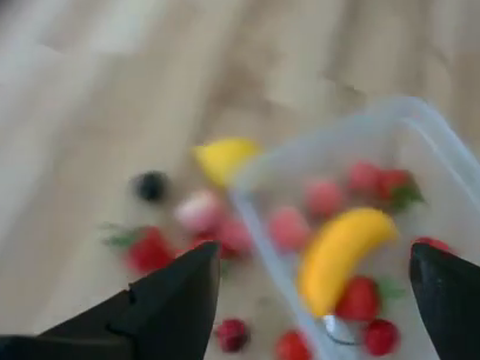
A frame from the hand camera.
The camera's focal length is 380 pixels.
- To drag a selection box from the center of the banana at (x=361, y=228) to the center of the red cherry at (x=381, y=333) in top-origin pixel coordinates, would the y displacement be positive or negative?
- Positive
- Gripper's leading side when heading for the red cherry at (x=381, y=333), camera view: right or left?
- Right
- Would the NumPy slice img[:, img.shape[1] // 2:] include the banana?
- Yes
- If only the right half of the picture were blacked out, would the banana be mostly blacked out too?
- Yes
- Cropping slivers off the image's upper edge, which object is lost sooner, the banana or the red cherry at (x=381, y=333)?
- The banana
